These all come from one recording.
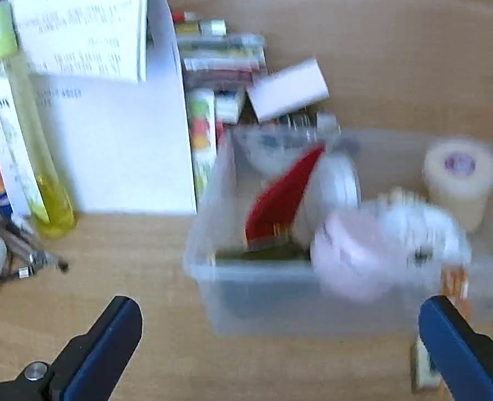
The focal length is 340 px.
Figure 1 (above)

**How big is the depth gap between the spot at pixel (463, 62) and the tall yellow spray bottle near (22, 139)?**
9.5 cm.

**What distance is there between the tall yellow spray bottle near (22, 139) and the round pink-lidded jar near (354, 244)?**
25.9 cm.

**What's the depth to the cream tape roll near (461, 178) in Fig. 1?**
23.0 cm.

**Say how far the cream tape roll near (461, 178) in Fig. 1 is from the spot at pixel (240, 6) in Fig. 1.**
27.2 cm.

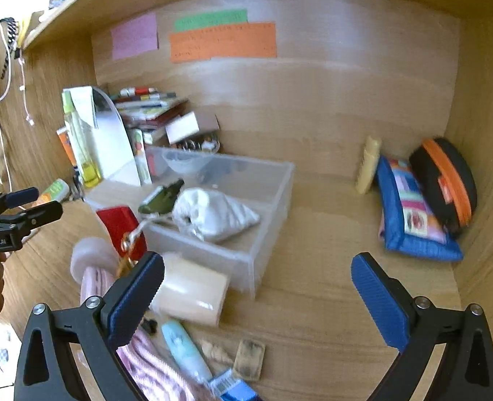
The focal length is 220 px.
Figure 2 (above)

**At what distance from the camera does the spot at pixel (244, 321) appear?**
20.4 cm.

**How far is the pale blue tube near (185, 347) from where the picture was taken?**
16.9 cm.

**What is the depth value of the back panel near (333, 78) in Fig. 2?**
30.0 cm.

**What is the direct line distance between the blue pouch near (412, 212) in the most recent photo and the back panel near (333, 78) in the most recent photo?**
23.4 cm.

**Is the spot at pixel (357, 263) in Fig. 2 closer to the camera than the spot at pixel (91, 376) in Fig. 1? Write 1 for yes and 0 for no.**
0

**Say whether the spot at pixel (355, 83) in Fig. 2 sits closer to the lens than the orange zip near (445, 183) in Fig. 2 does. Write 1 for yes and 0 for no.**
0

